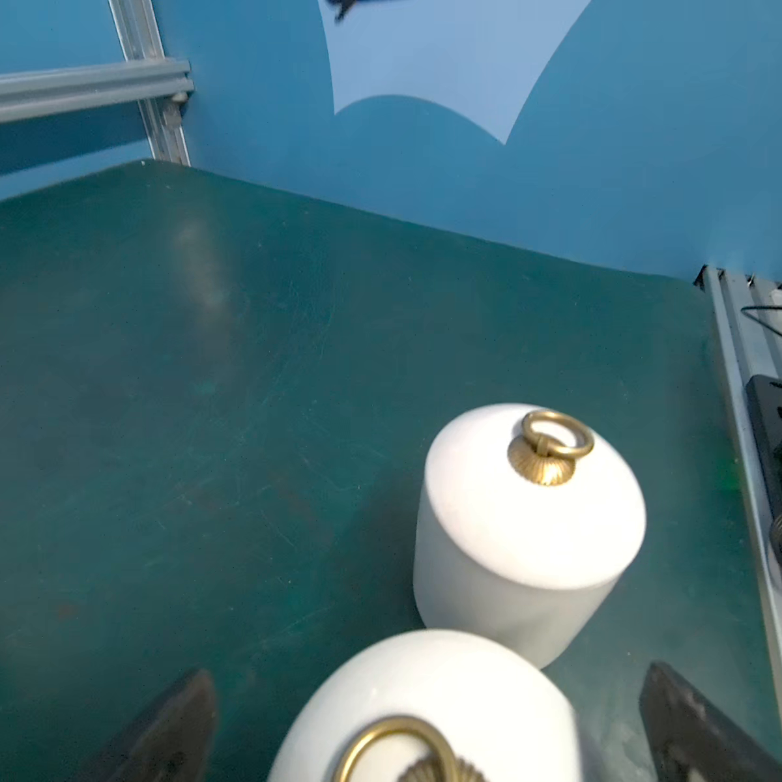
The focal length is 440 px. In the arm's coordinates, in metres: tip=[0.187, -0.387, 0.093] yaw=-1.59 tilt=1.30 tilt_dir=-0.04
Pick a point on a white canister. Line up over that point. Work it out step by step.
White canister: pixel (532, 517)
Where the gripper would land: (425, 680)
Offset right in the image: about 0.032 m
Offset up in the image: about 0.044 m
Image right, in the arm's axes = (cos(yaw), sin(yaw)) = (cos(-1.59), sin(-1.59)) = (-0.019, -1.000)
Image up, in the arm's axes = (-sin(yaw), cos(yaw)) = (1.000, -0.019)
Move = offset right * image right + offset up * image up = 0.032 * (-0.019, -1.000) + 0.044 * (1.000, -0.019) = (0.043, -0.033) m
New position = tip + move = (0.187, -0.387) + (0.043, -0.033) = (0.230, -0.420) m
Length of the move = sqrt(0.043^2 + (-0.033)^2) = 0.054 m
Already lined up (within 0.02 m)? 0.054 >= 0.02, so no
